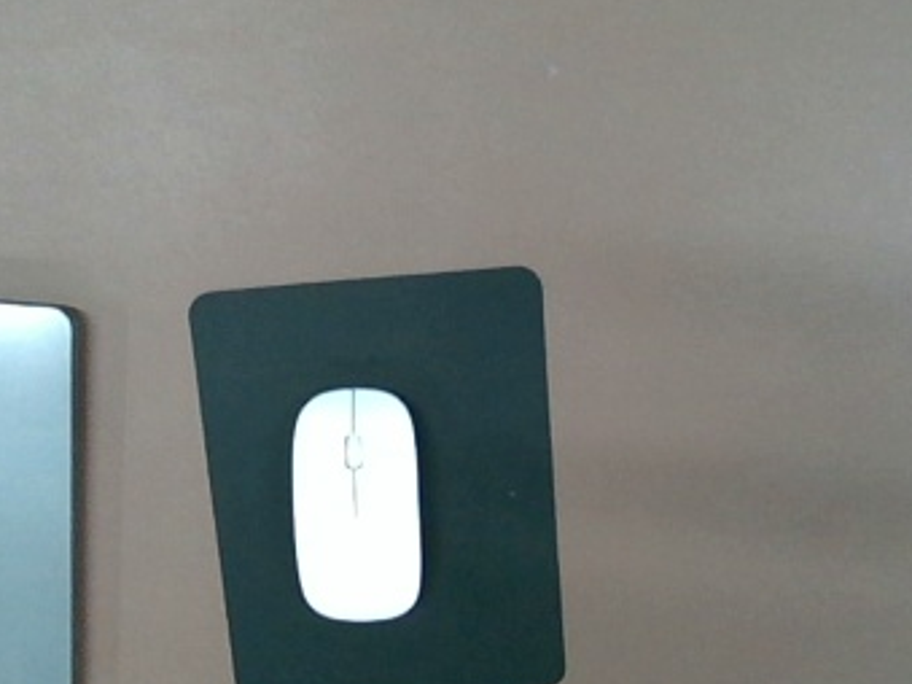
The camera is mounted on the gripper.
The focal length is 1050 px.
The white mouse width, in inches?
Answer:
2.3
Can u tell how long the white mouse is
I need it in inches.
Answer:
4.4
